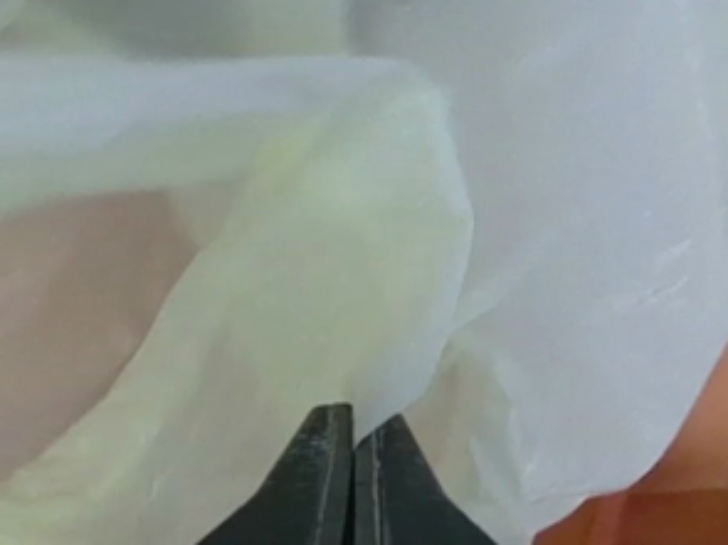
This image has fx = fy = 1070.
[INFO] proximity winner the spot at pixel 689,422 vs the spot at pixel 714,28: spot at pixel 714,28
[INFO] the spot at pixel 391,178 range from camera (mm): 162
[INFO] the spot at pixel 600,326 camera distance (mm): 170
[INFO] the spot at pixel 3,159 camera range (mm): 178
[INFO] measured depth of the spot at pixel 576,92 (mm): 168
